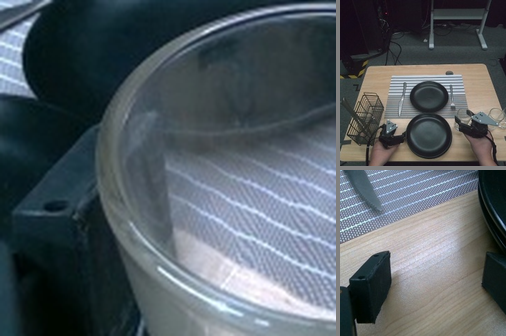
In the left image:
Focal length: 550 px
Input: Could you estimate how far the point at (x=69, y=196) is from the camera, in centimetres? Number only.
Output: 8.0
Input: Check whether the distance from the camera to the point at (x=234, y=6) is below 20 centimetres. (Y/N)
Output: N
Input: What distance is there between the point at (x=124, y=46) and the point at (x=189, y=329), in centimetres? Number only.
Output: 28.3
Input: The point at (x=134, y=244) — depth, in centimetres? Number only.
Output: 6.7
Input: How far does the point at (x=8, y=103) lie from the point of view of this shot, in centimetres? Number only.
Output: 25.9
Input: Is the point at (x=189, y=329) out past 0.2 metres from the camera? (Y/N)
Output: N
